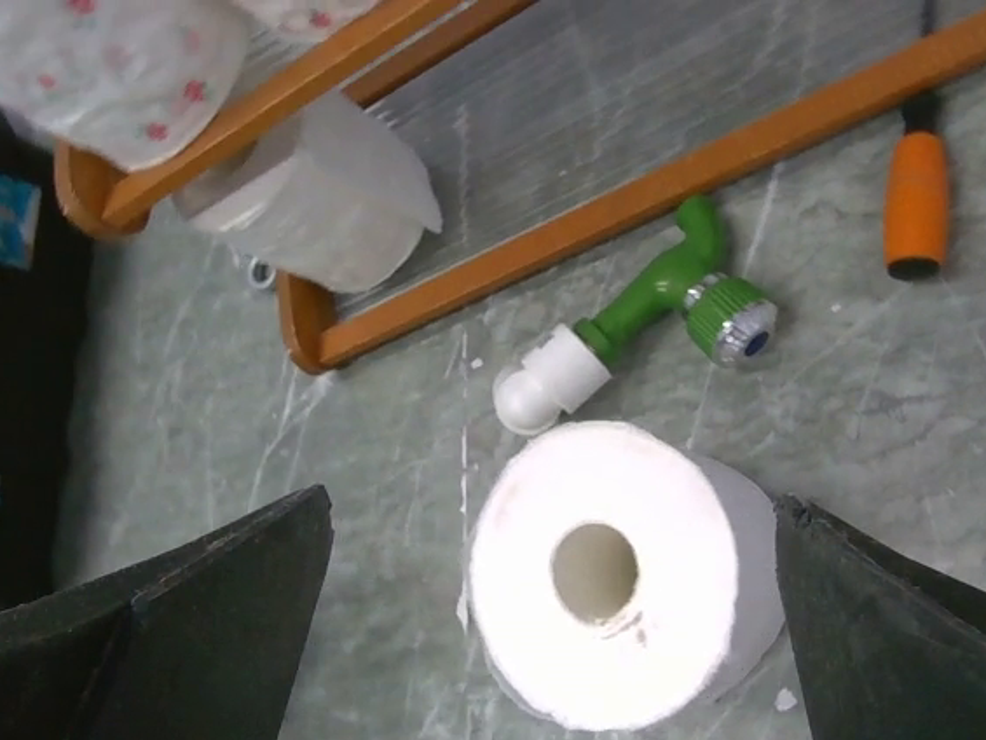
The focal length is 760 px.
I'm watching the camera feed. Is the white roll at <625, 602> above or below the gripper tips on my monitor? In the picture, the white roll at <625, 602> is below the gripper tips.
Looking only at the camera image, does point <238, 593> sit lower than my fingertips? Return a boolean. True.
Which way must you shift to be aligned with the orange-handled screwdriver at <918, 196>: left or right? Right!
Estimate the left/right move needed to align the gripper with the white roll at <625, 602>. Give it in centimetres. It's 2.4 centimetres to the right.
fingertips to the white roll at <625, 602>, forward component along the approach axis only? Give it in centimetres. Roughly 4.5 centimetres ahead of the tips.
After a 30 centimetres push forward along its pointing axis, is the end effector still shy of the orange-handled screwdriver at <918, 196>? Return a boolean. False
